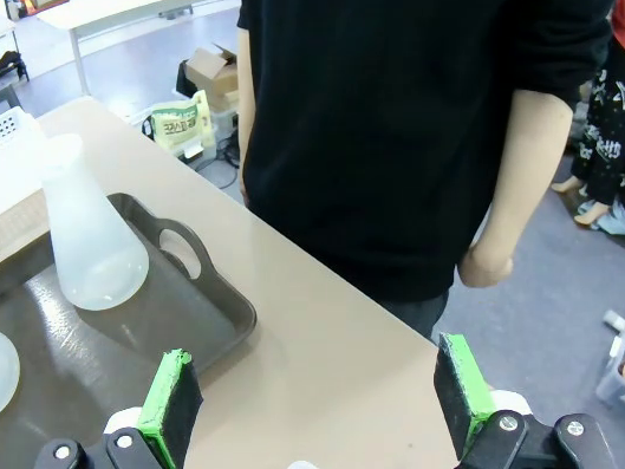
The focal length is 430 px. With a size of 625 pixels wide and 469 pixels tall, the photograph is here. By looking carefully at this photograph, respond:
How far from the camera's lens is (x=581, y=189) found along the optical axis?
5.871ft

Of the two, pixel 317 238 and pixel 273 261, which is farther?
pixel 317 238

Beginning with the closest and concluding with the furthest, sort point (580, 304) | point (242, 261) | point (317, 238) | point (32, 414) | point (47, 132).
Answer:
1. point (32, 414)
2. point (242, 261)
3. point (317, 238)
4. point (47, 132)
5. point (580, 304)

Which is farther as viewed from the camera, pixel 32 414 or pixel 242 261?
pixel 242 261

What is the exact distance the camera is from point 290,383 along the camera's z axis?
36.4cm

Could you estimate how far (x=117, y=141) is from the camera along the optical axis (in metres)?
0.66

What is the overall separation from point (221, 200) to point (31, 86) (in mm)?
3612

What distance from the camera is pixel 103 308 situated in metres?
0.41

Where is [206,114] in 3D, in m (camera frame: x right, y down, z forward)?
(-0.494, -0.566, 1.917)

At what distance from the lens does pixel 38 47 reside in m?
3.86

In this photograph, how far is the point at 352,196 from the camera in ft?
1.51

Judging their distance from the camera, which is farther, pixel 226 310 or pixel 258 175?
pixel 258 175

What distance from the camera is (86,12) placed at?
57.51 inches

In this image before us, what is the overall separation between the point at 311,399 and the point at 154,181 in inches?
15.04

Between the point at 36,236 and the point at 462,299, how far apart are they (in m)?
1.28

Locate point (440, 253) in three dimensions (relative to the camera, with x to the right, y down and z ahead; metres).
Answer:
(0.150, 0.021, 0.489)

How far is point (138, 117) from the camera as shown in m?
2.14

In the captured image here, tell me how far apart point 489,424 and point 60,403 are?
0.38 m

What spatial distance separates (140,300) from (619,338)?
5.094ft

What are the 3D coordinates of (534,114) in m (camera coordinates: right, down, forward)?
(0.210, -0.116, 0.360)

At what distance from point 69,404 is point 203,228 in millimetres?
257

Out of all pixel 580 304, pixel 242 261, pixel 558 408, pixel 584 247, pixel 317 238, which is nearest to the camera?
pixel 242 261

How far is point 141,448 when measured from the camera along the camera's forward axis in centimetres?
9.0
